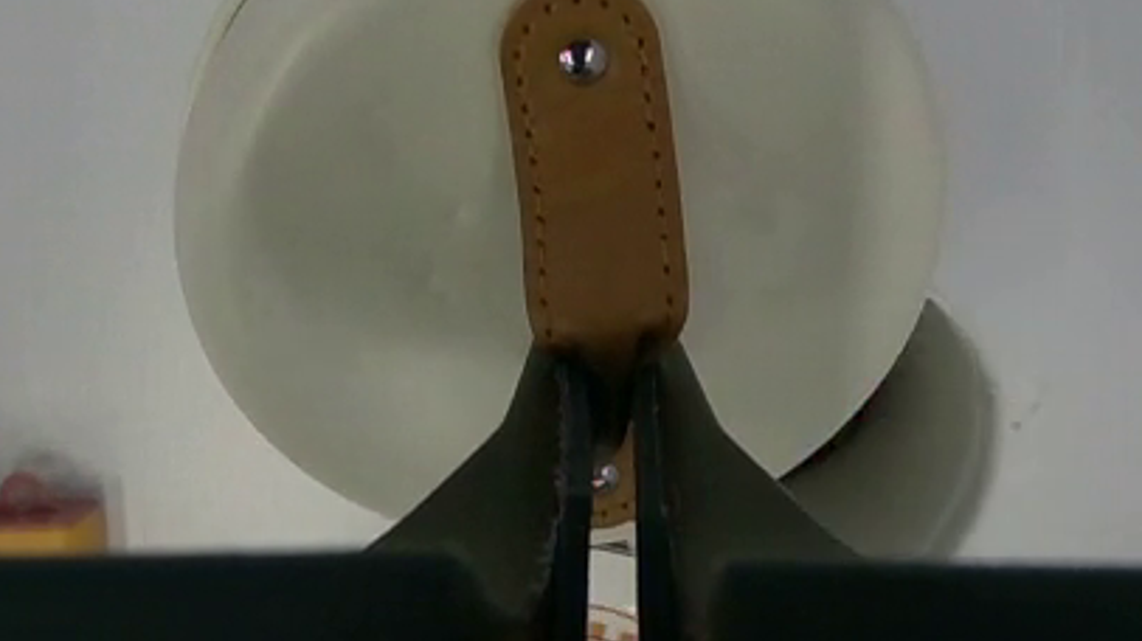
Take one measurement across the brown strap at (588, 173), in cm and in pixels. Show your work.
Real size ≈ 1.9 cm
Endpoints: (520, 181), (674, 165)
Apparent size = √((674 - 520)² + (181 - 165)²) = 155 px
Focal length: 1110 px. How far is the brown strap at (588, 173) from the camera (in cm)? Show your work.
Distance from the camera = focal length · real size / apparent size = 1110 · 1.9 / 155 = 13.6 cm
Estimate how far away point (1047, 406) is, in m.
0.44
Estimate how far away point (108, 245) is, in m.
0.43
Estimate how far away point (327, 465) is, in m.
0.16
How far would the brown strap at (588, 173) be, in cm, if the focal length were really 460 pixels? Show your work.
Distance from the camera = focal length · real size / apparent size = 460 · 1.9 / 155 = 5.6 cm
